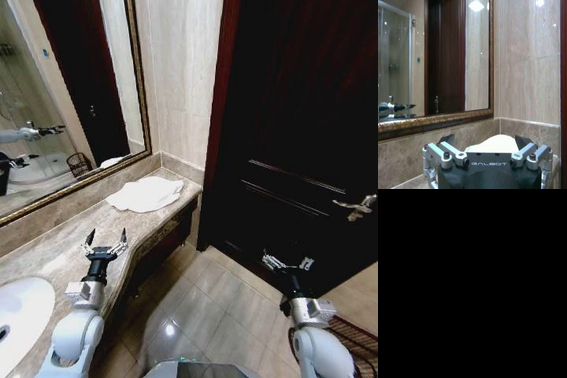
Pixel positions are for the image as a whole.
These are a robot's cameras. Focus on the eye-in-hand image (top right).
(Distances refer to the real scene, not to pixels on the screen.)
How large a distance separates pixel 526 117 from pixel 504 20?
534 mm

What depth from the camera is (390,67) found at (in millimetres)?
1866

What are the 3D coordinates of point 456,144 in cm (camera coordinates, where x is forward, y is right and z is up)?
(63.6, -7.9, -18.4)

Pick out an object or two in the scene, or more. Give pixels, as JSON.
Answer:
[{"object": "mirror", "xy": [476, 6]}]

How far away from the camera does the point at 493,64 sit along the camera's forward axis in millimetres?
834

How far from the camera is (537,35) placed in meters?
0.760

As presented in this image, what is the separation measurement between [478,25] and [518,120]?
0.667 meters

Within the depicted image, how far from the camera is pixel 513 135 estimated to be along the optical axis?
2.712ft

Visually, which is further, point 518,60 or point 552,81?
point 518,60

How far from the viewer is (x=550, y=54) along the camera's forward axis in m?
0.704

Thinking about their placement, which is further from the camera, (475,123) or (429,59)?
(429,59)

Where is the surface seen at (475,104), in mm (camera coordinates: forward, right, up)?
(1079, 27, -64)

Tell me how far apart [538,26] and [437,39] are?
1.263 metres

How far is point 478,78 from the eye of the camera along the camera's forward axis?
106.9 cm

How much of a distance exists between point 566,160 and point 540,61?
1.373 ft

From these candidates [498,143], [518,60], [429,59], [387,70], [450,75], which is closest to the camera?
[498,143]

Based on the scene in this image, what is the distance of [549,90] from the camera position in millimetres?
702

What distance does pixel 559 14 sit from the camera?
26.85 inches
